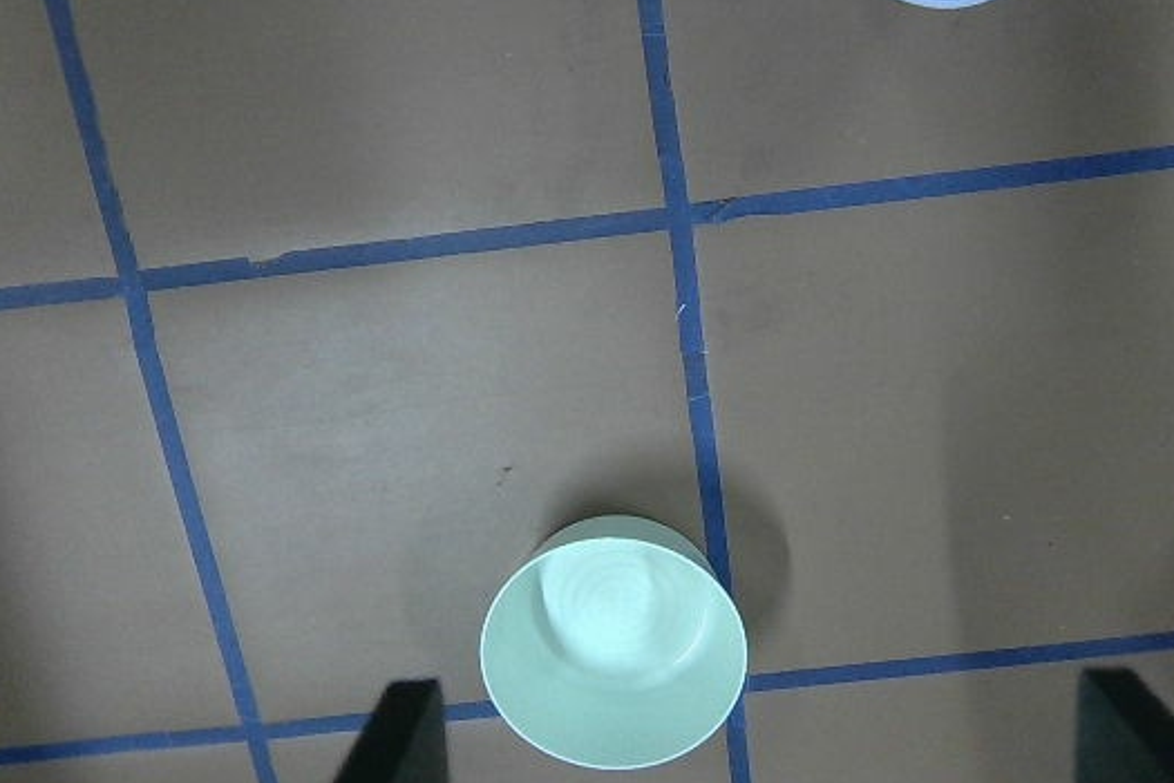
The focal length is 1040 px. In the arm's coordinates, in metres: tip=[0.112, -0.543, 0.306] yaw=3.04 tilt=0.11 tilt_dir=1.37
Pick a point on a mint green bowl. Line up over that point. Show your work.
Mint green bowl: pixel (616, 640)
Spot straight below the gripper: (713, 299)
Error right in the image ≈ -0.049 m
Error up in the image ≈ -0.171 m
Image right, in the arm's axes = (cos(yaw), sin(yaw)) = (cos(3.04), sin(3.04)) = (-0.995, 0.101)
Image up, in the arm's axes = (-sin(yaw), cos(yaw)) = (-0.101, -0.995)
Move = error right · image right + error up · image up = -0.049 · (-0.995, 0.101) + (-0.171) · (-0.101, -0.995) = (0.066, 0.165) m
Target = tip + move = (0.112, -0.543) + (0.066, 0.165) = (0.178, -0.378) m
Length of the move = √(0.066² + 0.165²) = 0.178 m
Lined up already (within 0.02 m)? 0.178 ≥ 0.02, so no
